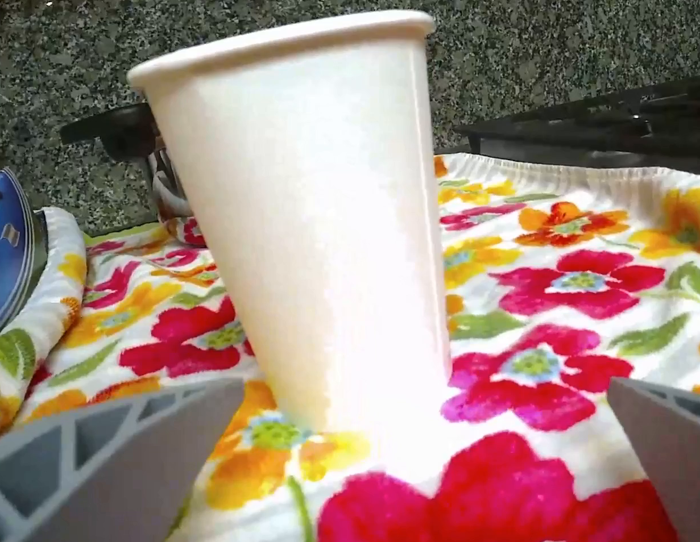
Query: Tell me the distance from the camera to the spot at (106, 170).
Result: 59.1 cm
Query: Let me know the depth of the spot at (699, 279).
Result: 18.4 cm
Query: Compare the spot at (591, 296) with the spot at (242, 428): which one is closer to the camera?
Result: the spot at (242, 428)
Query: Say which is more distant from the camera: the spot at (227, 71) or the spot at (684, 496).
Result: the spot at (227, 71)
Query: Find the depth of the spot at (328, 511).
Result: 12.8 cm
Query: What's the straight distance from the spot at (699, 279) over to the spot at (328, 511)?
Result: 15.2 cm
